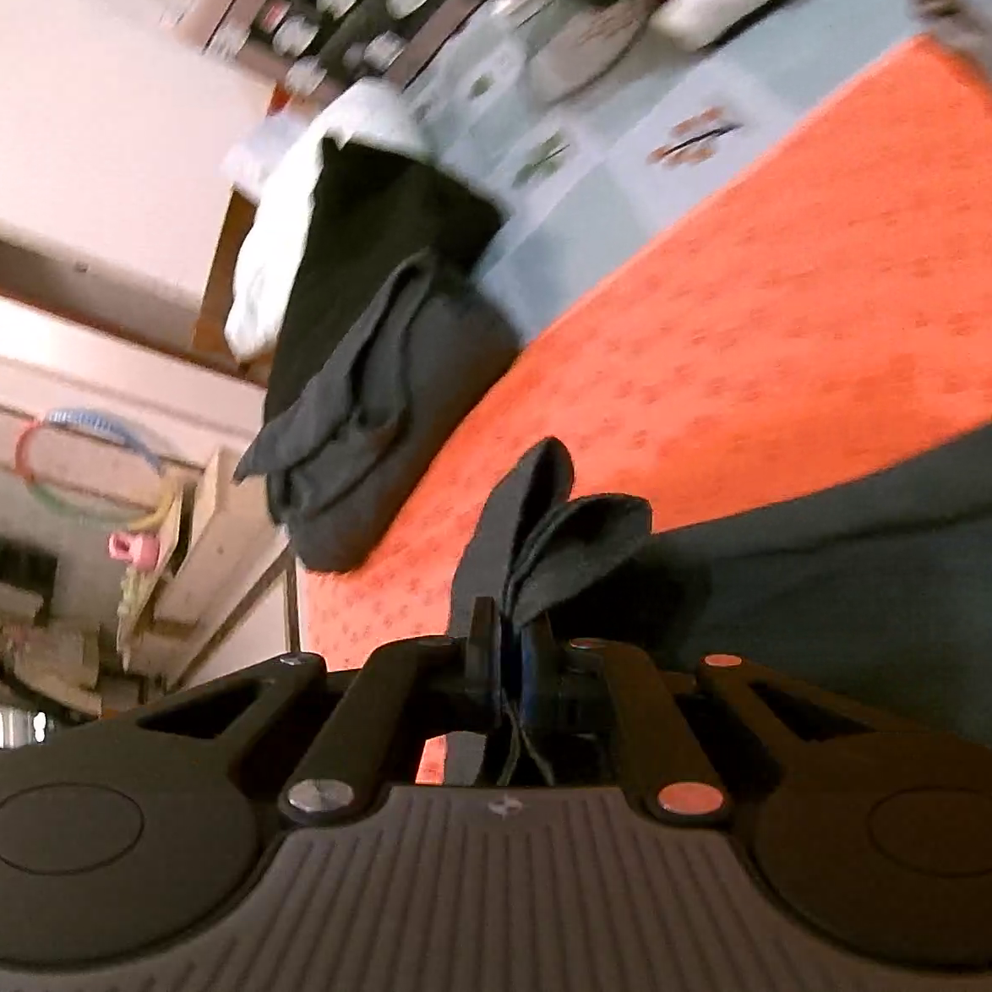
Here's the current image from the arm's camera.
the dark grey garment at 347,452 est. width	9.1 cm
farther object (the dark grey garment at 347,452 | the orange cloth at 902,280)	the dark grey garment
